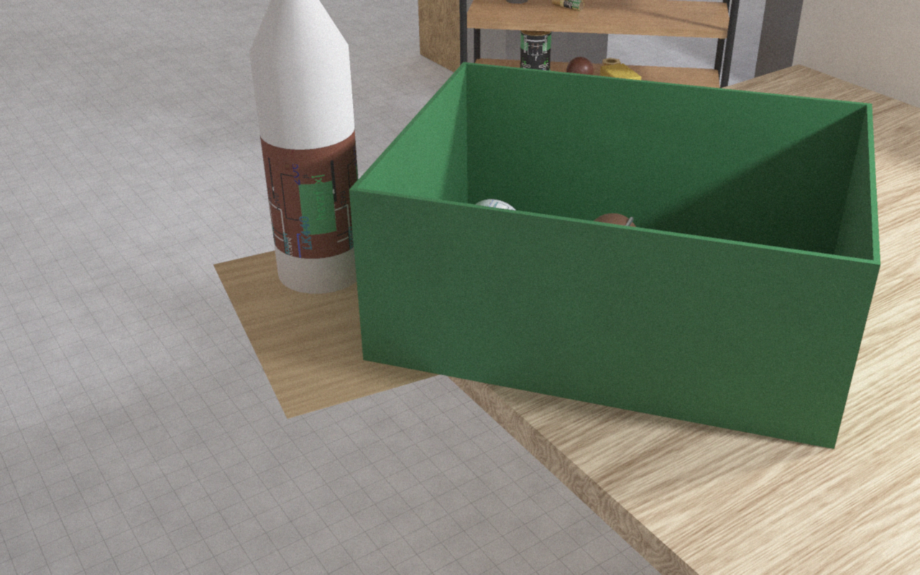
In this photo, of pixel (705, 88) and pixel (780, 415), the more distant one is pixel (705, 88).
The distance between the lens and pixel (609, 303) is 78.4 cm.
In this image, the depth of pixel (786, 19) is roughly 211.8 cm.
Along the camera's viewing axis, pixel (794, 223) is 101.9 cm out.
